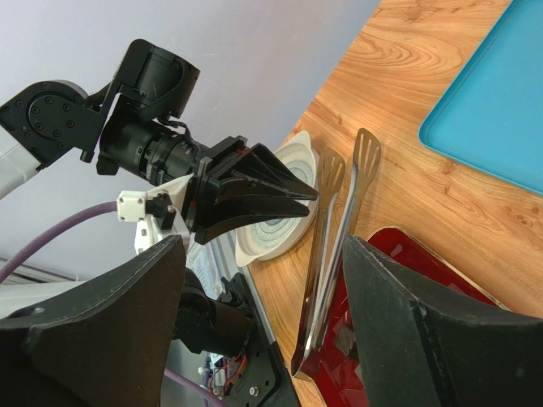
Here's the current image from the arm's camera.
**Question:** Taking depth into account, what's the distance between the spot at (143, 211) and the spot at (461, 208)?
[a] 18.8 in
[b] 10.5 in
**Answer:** b

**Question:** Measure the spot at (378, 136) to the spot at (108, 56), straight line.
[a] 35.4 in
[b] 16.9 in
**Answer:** b

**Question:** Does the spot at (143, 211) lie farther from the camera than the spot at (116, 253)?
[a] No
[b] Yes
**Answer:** a

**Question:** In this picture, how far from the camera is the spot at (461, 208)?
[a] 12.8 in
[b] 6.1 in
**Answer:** a

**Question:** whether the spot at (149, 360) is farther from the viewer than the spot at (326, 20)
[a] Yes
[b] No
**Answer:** b

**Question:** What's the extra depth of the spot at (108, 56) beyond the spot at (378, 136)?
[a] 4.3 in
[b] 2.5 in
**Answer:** a

